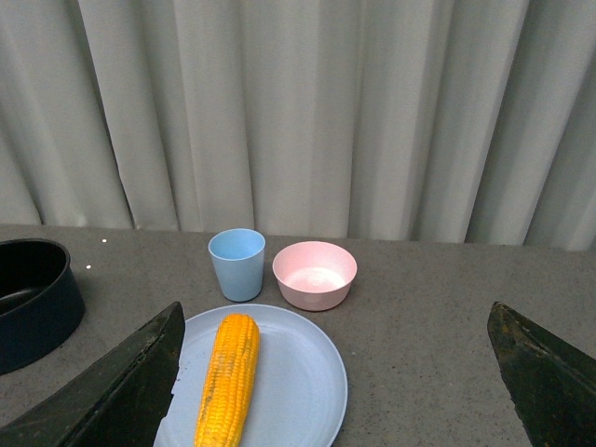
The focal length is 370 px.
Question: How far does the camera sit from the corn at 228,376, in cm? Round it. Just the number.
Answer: 37

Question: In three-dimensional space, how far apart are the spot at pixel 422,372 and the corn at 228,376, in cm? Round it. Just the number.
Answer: 22

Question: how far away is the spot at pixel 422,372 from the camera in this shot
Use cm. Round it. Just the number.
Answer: 43

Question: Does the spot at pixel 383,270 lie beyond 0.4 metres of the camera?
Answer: Yes

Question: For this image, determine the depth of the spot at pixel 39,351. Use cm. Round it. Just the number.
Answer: 44

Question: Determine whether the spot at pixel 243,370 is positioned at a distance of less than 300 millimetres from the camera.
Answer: No

